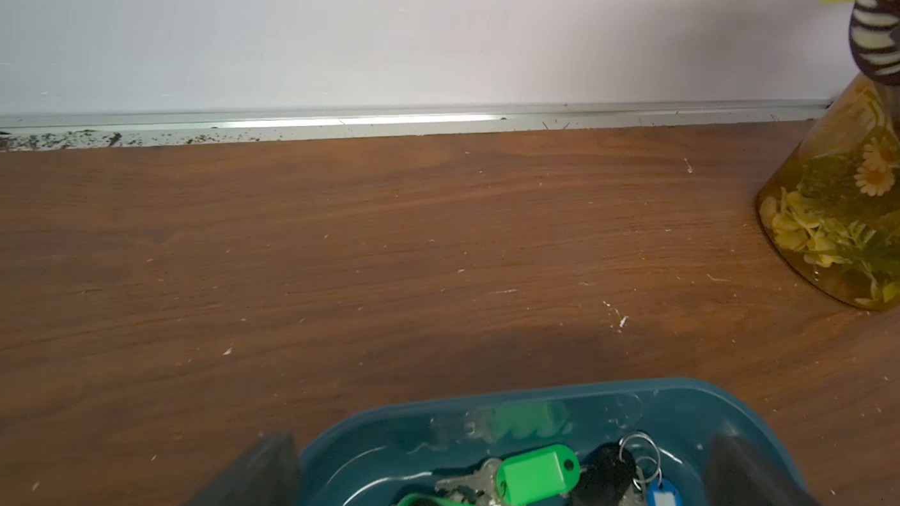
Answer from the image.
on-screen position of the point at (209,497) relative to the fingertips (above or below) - below
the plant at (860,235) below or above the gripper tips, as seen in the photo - above
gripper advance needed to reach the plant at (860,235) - 22.7 centimetres
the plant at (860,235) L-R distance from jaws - 28.9 centimetres to the right
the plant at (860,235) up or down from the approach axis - down
